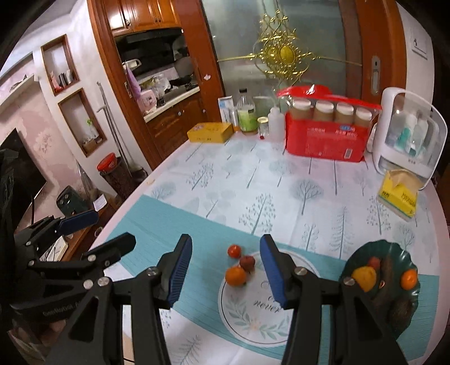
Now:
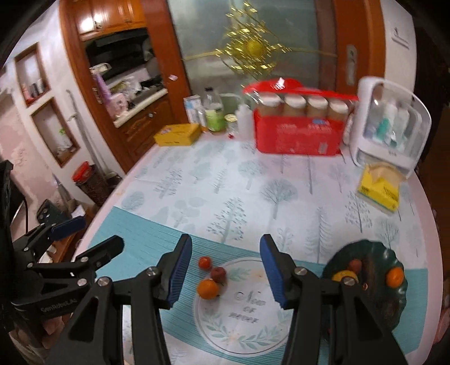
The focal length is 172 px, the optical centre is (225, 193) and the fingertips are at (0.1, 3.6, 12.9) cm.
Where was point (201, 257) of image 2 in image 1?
[231, 246]
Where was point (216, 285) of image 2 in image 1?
[244, 273]
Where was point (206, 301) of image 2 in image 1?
[233, 288]
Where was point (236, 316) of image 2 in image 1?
[260, 304]
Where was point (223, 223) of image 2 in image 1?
[253, 216]
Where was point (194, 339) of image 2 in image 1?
[216, 326]
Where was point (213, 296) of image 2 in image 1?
[240, 283]
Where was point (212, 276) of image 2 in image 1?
[241, 264]
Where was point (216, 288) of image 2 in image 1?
[244, 275]
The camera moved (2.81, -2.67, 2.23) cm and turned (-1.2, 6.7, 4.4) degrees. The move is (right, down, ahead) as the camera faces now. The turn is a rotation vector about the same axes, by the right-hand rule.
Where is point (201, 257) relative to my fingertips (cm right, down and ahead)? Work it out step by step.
Match in image 1: (231, 246)
Lens distortion: too large to triangulate
Depth ≈ 32.1 cm
Right of the camera ≈ -4.8 cm
Down from the camera ≈ 12.8 cm
Offset = (right, down, depth) - fingertips = (-4.8, 12.8, 32.1) - (0.1, 3.6, 12.9) = (-4.9, 9.2, 19.2) cm
Between the fingers? no
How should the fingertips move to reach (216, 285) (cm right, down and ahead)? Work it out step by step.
Match in image 1: (244, 273)
Lens distortion: too large to triangulate
Depth ≈ 27.4 cm
Right of the camera ≈ -1.7 cm
Down from the camera ≈ 16.4 cm
Offset = (right, down, depth) - fingertips = (-1.7, 16.4, 27.4) - (0.1, 3.6, 12.9) = (-1.8, 12.8, 14.5) cm
Between the fingers? no
